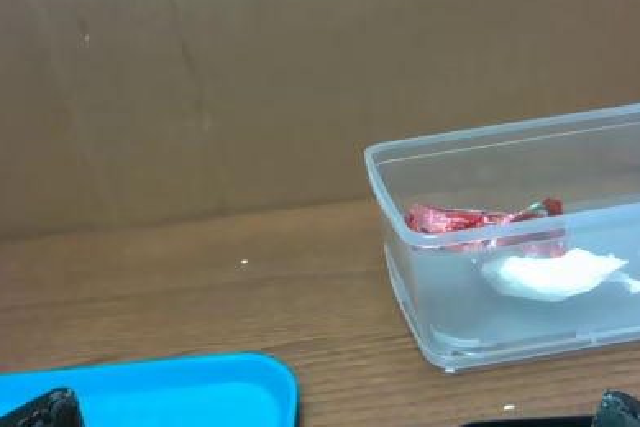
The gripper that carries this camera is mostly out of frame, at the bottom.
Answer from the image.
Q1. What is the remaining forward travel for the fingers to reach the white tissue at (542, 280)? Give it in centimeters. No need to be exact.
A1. 22 cm.

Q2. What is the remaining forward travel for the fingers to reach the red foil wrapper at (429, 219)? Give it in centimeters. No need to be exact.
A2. 29 cm.

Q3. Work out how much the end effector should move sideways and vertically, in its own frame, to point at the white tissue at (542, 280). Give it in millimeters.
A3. Right by 129 mm; down by 101 mm.

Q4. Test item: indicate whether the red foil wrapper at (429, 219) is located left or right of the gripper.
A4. Right.

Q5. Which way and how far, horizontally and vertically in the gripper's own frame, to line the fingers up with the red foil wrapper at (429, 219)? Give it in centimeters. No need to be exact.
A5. Right by 7 cm; down by 9 cm.

